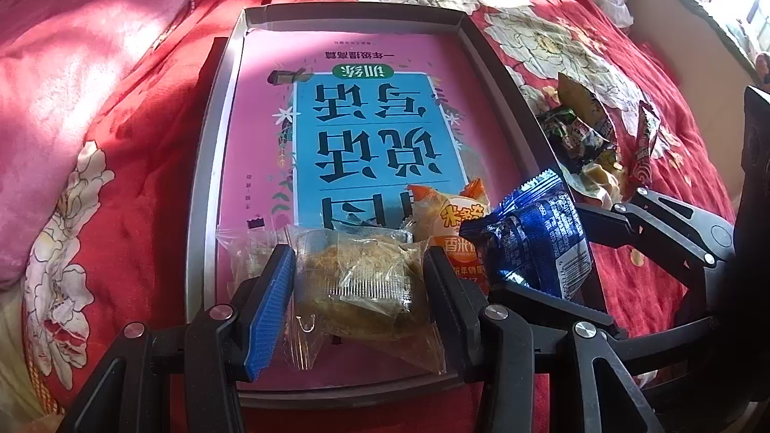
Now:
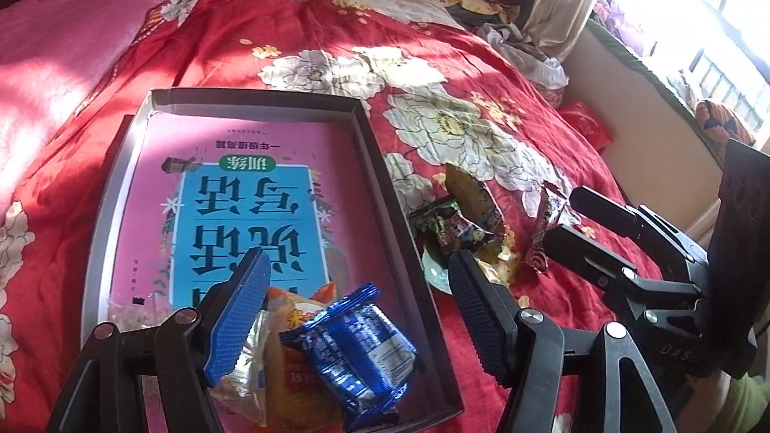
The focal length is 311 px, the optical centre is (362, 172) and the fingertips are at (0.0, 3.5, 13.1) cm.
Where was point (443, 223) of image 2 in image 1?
[566, 129]
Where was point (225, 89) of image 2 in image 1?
[328, 2]
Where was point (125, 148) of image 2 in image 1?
[225, 63]
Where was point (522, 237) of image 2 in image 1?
[627, 153]
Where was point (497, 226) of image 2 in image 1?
[610, 136]
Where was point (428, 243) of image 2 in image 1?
[556, 147]
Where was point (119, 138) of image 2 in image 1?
[214, 56]
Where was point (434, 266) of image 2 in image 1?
[564, 169]
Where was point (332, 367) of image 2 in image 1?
[516, 273]
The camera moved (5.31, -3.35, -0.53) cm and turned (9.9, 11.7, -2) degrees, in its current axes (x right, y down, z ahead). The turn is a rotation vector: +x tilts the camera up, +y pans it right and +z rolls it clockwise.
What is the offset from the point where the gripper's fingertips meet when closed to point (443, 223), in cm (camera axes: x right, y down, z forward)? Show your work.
Match in image 1: (566, 129)
Lens distortion: too large to triangulate
Estimated depth: about 25.2 cm
Right of the camera: about 6.9 cm
Down from the camera: about 4.3 cm
From the fingertips = (right, down, depth) - fingertips = (6.9, 4.3, 25.2) - (0.0, 3.5, 13.1) = (6.9, 0.8, 12.1) cm
If I closed now, would that point be between the fingertips? no
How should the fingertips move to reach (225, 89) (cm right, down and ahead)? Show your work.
Match in image 1: (328, 2)
Lens distortion: too large to triangulate
Estimated depth: about 28.0 cm
Right of the camera: about -13.5 cm
Down from the camera: about -8.3 cm
From the fingertips = (right, down, depth) - fingertips = (-13.5, -8.3, 28.0) - (0.0, 3.5, 13.1) = (-13.5, -11.8, 14.9) cm
If I closed now, would that point be between the fingertips? no
